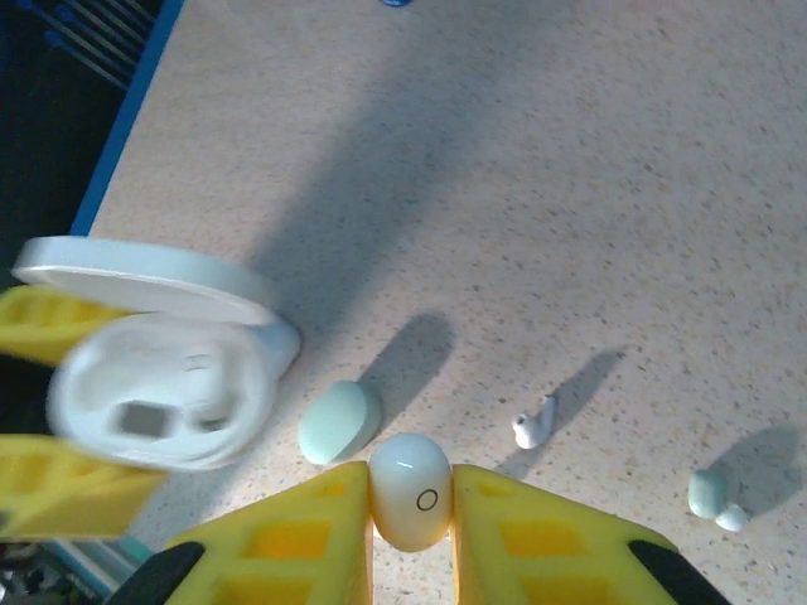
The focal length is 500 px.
**Someone behind the camera has a finger on the loose earbud seen at (536, 426). Should I tell them to slide it right or left to reach the pale bud?**
Right.

**If you edit the photo so the loose earbud seen at (536, 426) and the pale bud trade places, would the pale bud then be on the left or right of the loose earbud seen at (536, 426)?**
Left.

